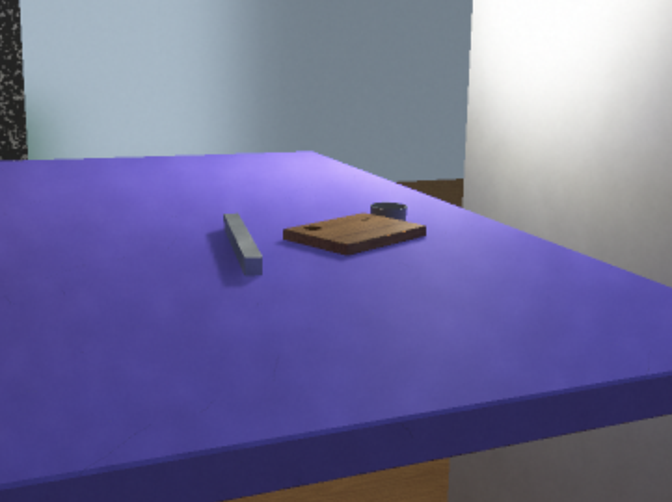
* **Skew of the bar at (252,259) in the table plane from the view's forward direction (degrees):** 13 deg
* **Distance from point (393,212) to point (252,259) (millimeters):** 249 mm
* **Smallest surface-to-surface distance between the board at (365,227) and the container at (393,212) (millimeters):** 6 mm
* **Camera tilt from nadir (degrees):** 76 deg
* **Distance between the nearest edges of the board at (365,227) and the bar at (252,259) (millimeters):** 39 mm
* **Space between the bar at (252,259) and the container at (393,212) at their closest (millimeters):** 149 mm
